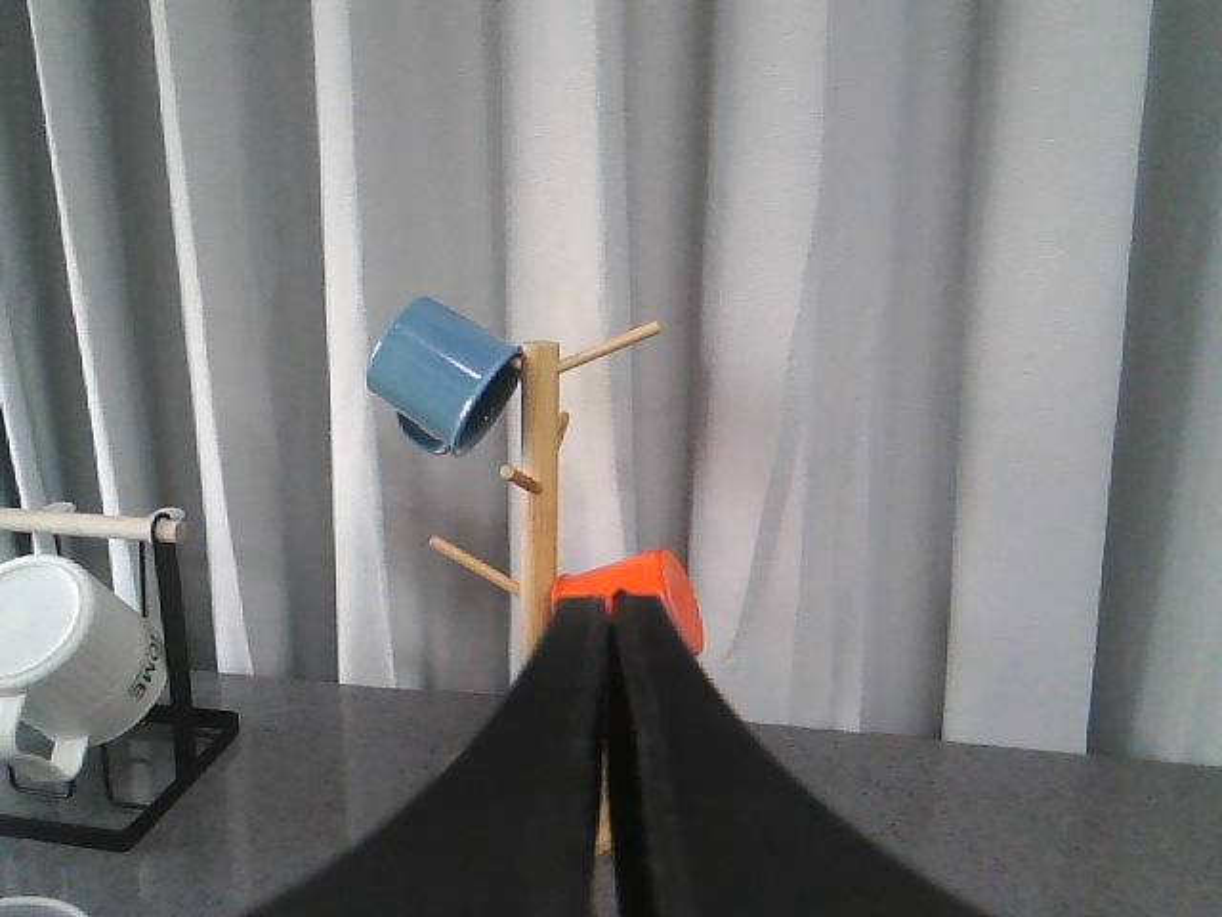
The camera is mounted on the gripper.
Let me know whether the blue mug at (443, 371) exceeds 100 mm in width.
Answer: No
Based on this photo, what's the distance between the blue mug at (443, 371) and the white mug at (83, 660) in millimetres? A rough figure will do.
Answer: 250 mm
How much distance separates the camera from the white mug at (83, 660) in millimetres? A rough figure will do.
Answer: 518 mm
